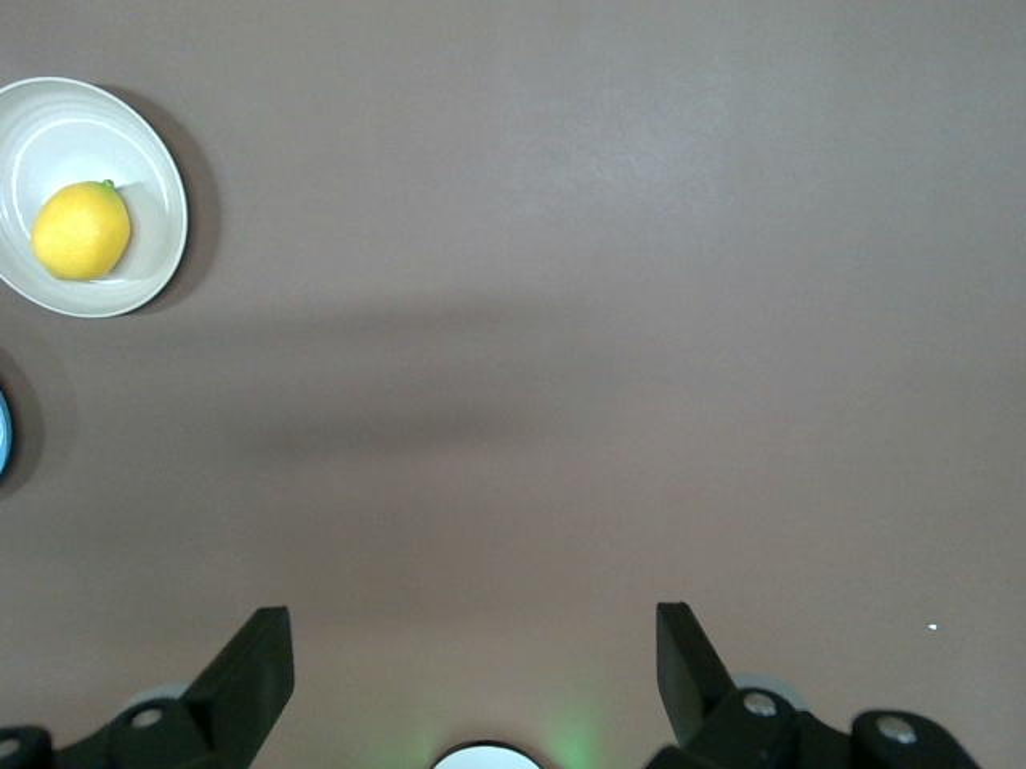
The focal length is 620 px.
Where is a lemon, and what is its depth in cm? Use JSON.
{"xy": [82, 229], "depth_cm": 49.2}
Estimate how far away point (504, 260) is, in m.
0.552
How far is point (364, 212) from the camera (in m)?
0.546
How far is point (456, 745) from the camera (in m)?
0.674
